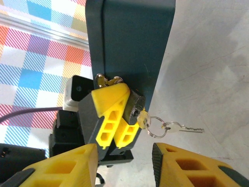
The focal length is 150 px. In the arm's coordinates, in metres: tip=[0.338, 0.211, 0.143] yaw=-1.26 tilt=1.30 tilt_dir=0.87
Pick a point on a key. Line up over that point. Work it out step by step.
Key: at (142, 118)
Where the gripper would land: (247, 160)
Offset right in the picture ≈ -0.027 m
Offset up in the picture ≈ 0.035 m
Picture right, in the arm's axes = (cos(yaw), sin(yaw)) = (cos(-1.26), sin(-1.26)) = (0.306, -0.952)
Picture up, in the arm's axes = (-sin(yaw), cos(yaw)) = (0.952, 0.306)
Move = offset right × picture right + offset up × picture up = -0.027 × (0.306, -0.952) + 0.035 × (0.952, 0.306) = (0.025, 0.036) m
New position = tip + move = (0.338, 0.211) + (0.025, 0.036) = (0.363, 0.247) m
Distance to move = √(0.025² + 0.036²) = 0.044 m
Lined up to begin with (within 0.02 m)? 0.044 ≥ 0.02, so no
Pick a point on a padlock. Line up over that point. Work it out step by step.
Padlock: at (134, 106)
Where the gripper would land: (247, 160)
Offset right in the picture ≈ -0.024 m
Offset up in the picture ≈ 0.044 m
Picture right, in the arm's axes = (cos(yaw), sin(yaw)) = (cos(-1.26), sin(-1.26)) = (0.306, -0.952)
Picture up, in the arm's axes = (-sin(yaw), cos(yaw)) = (0.952, 0.306)
Move = offset right × picture right + offset up × picture up = -0.024 × (0.306, -0.952) + 0.044 × (0.952, 0.306) = (0.035, 0.036) m
New position = tip + move = (0.338, 0.211) + (0.035, 0.036) = (0.373, 0.247) m
Distance to move = √(0.035² + 0.036²) = 0.050 m
Lined up to begin with (within 0.02 m)? 0.050 ≥ 0.02, so no
